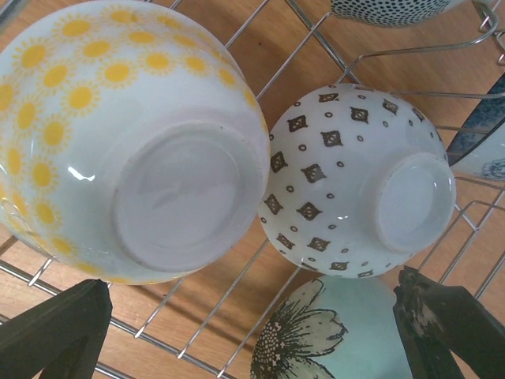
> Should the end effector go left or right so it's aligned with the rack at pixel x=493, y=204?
right
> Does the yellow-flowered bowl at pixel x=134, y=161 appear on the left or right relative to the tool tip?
left
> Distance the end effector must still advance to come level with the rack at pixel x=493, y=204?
around 7.3 inches
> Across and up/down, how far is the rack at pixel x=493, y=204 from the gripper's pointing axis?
right 8.9 inches / down 2.7 inches
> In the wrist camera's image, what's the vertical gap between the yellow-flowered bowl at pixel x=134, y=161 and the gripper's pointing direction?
up 1.6 inches
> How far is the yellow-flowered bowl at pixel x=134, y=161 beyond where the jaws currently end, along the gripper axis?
around 0.4 inches
